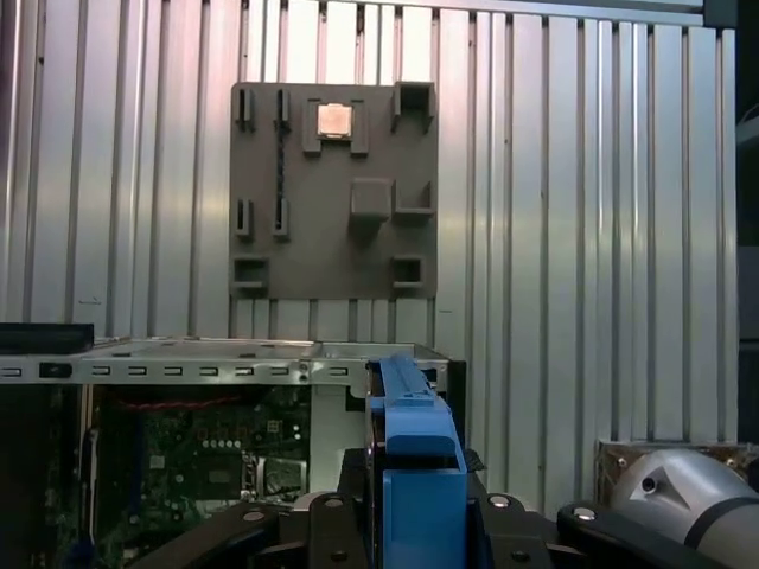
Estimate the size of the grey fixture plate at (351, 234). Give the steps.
Physical size ≈ 21.5 cm
Edge pixels: (333, 85), (333, 298)
Size in the image = 298 − 85 = 213 px
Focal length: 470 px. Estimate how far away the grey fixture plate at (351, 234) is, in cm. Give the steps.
Distance from the camera = focal length × physical size ÷ size in the image = 470 × 21.5 ÷ 213 = 47.4 cm
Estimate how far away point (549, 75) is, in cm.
50.0
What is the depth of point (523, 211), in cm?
49.2
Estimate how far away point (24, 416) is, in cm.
40.1
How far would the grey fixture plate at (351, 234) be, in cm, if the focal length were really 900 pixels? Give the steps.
Distance from the camera = focal length × physical size ÷ size in the image = 900 × 21.5 ÷ 213 = 90.8 cm
